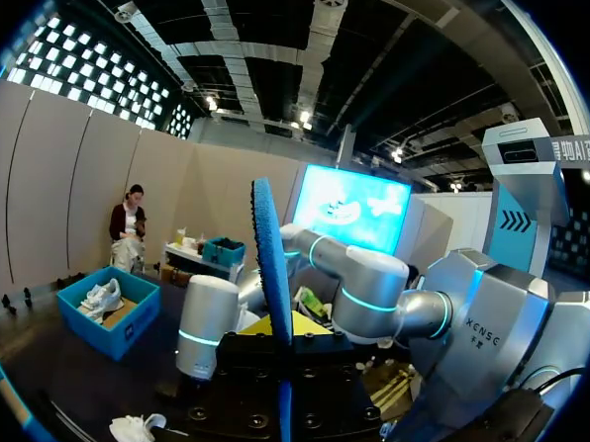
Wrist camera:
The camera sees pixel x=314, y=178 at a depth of 2.0 m.
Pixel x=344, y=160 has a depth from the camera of 5.6 m.
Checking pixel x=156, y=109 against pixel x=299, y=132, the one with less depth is pixel x=156, y=109.
